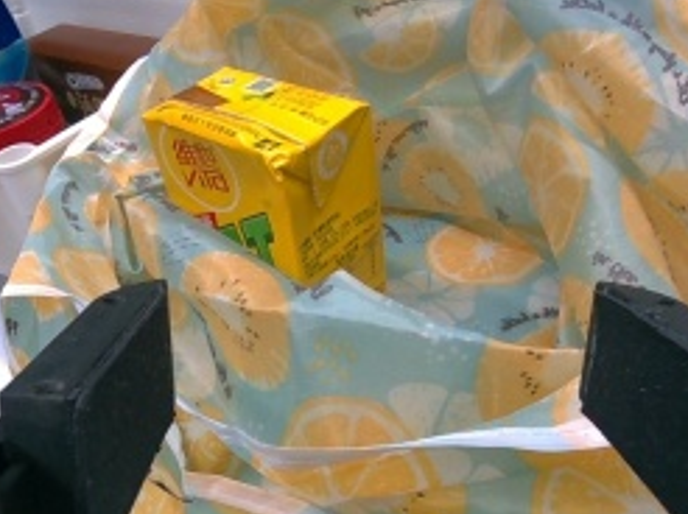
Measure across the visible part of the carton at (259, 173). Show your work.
Actual span ≈ 7.6 cm
Edge pixels: (153, 147), (378, 203)
Span in the image = √((378 - 153)² + (203 - 147)²) = 232 px
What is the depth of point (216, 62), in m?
0.228
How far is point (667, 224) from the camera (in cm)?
19.3
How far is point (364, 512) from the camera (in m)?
0.154
